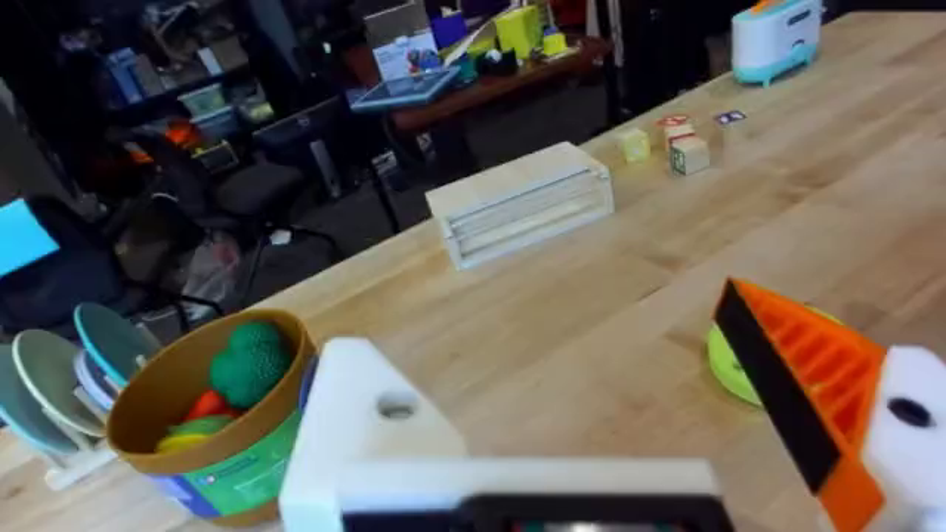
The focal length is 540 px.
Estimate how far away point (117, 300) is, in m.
1.82
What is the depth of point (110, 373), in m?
0.44
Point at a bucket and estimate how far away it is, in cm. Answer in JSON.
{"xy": [222, 475], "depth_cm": 33.6}
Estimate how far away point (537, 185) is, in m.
0.58
